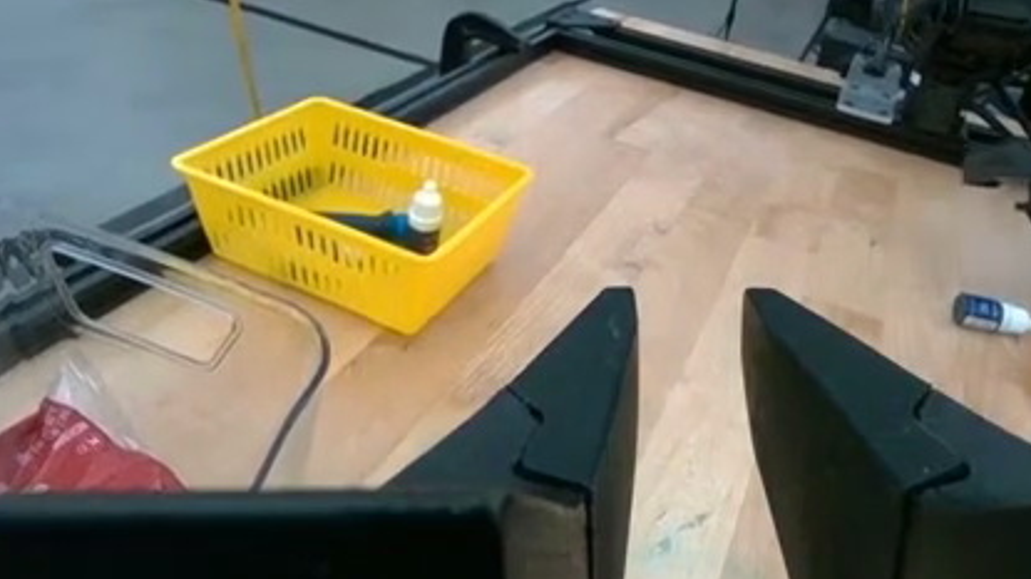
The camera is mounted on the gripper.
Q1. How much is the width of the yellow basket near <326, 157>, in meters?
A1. 0.158 m

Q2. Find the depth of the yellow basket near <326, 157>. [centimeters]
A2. 48.9 cm

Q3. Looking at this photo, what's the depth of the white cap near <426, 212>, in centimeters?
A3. 42.8 cm

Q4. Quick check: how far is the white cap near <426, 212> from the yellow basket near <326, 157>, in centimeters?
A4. 10.1 cm

